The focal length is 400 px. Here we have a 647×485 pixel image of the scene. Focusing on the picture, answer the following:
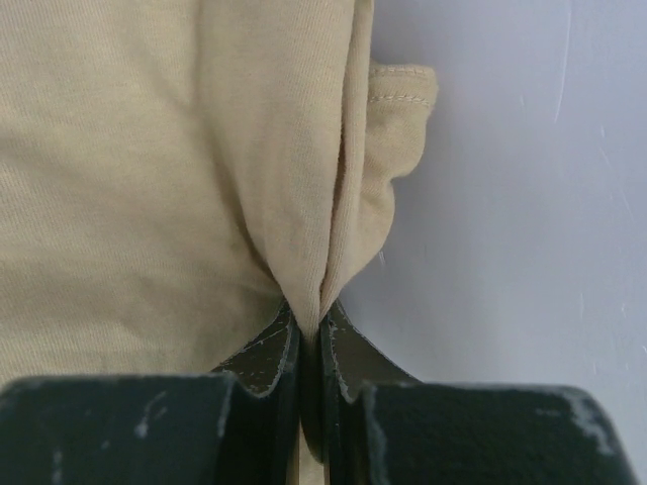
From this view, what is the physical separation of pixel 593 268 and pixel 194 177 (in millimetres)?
176

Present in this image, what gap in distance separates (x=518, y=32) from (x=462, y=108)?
0.109 feet

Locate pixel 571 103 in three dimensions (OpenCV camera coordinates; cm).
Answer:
(10.0, -5.8, 15.8)

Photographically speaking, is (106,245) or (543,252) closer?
(106,245)

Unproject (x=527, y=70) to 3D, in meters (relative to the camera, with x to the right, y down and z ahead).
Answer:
(0.080, -0.069, 0.154)

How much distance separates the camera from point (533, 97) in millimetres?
157

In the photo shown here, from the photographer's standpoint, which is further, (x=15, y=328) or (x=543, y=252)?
(x=543, y=252)

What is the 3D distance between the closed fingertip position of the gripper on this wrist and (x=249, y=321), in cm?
2.6

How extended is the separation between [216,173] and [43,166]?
50mm

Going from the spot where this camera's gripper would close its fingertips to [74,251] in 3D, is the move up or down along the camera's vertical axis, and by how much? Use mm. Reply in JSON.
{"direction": "up", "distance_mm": 19}

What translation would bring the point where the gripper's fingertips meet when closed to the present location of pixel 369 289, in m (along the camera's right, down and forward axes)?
(0.024, -0.001, 0.029)

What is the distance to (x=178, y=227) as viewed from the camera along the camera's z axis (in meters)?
0.134

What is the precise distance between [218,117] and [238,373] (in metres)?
0.084

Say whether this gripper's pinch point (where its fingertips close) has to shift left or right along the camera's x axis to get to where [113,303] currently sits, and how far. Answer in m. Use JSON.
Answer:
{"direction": "left", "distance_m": 0.064}

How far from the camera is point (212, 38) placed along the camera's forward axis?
119 mm

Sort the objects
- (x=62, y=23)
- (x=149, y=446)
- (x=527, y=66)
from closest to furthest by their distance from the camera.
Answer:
(x=149, y=446) → (x=62, y=23) → (x=527, y=66)

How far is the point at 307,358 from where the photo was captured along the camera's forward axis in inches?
3.36

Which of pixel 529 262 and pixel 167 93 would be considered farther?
pixel 529 262

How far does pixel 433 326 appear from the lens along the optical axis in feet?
0.604

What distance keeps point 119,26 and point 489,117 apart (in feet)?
0.448

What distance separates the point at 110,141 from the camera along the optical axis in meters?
0.122

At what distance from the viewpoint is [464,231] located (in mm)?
172

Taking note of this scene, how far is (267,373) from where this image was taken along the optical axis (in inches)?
2.98

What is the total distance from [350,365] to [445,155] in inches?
4.47

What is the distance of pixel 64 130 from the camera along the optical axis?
0.380 feet

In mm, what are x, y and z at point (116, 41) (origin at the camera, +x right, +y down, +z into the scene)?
(-62, -62, 118)

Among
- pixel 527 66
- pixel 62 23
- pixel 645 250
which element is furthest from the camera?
pixel 645 250
